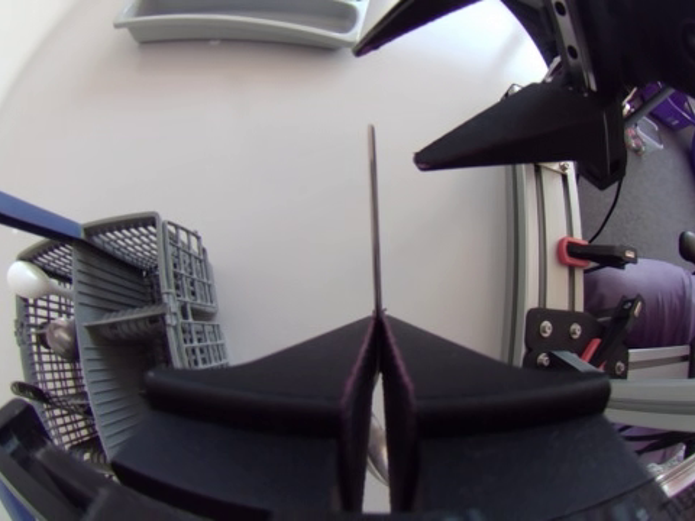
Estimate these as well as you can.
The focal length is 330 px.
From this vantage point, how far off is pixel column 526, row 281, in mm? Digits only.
273
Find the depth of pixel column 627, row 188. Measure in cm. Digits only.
123.9
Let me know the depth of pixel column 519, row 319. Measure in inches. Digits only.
10.8
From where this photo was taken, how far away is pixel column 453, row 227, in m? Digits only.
0.317
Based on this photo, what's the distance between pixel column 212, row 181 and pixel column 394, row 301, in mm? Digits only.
213
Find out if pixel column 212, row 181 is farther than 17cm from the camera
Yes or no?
yes
